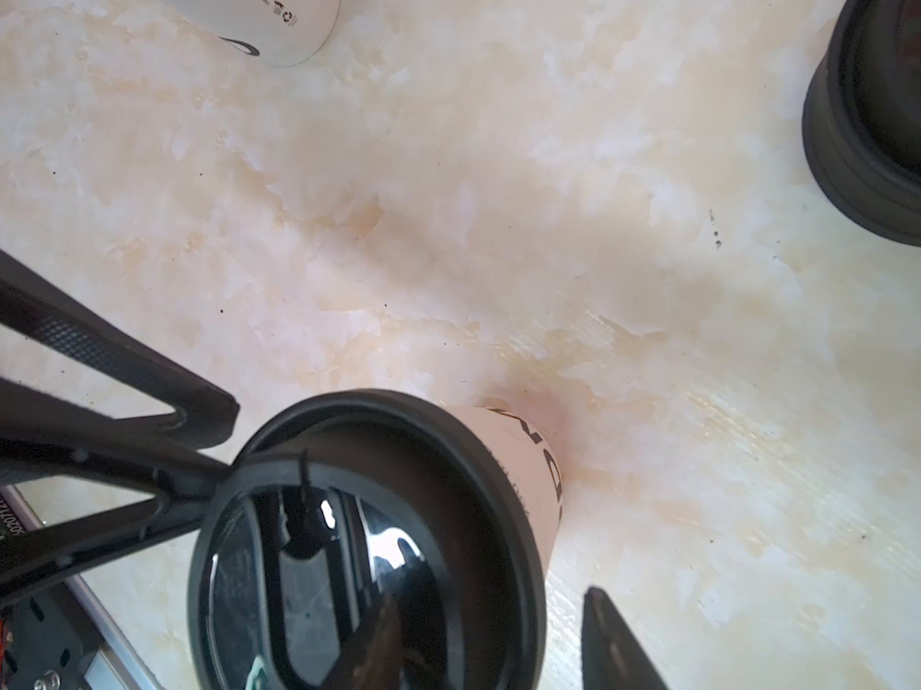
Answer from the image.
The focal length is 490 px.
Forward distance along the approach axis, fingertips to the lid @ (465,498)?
Approx. 1.3 centimeters.
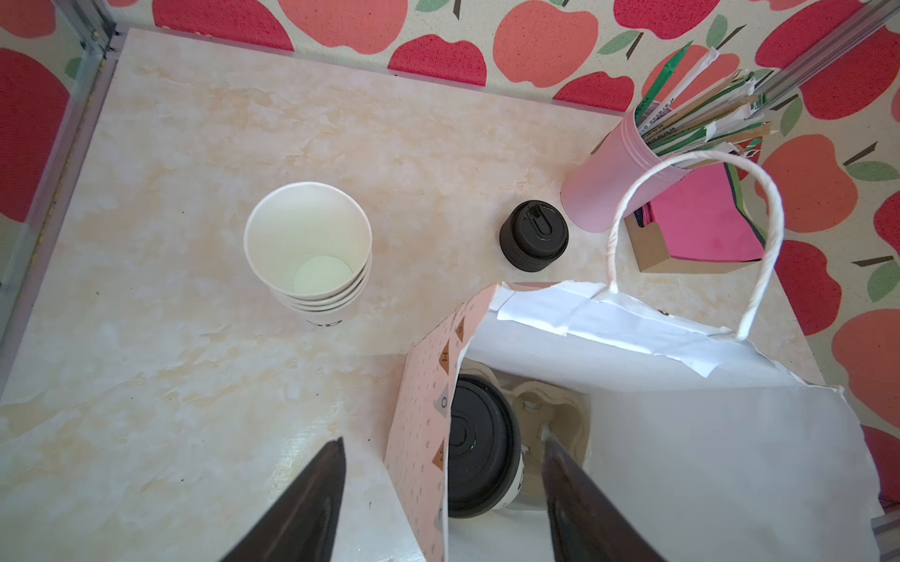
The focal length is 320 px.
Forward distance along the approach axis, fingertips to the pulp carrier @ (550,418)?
Approx. 19.8 centimeters.
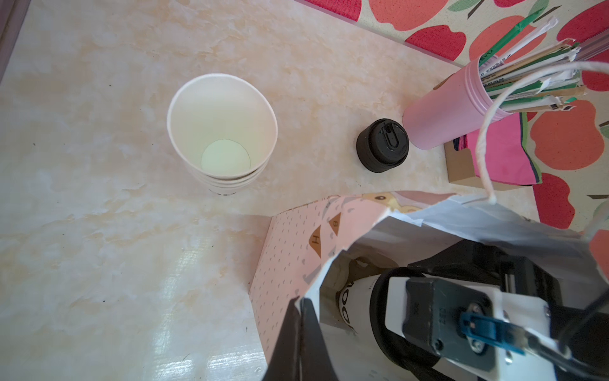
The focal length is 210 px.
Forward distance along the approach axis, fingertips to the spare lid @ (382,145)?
Approx. 30.4 centimeters.
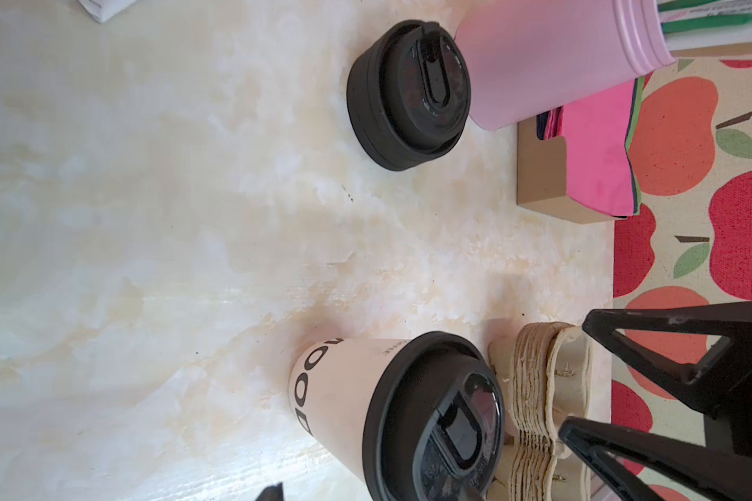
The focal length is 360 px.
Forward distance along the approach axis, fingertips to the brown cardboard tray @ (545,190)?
Approx. 34.4 centimeters.
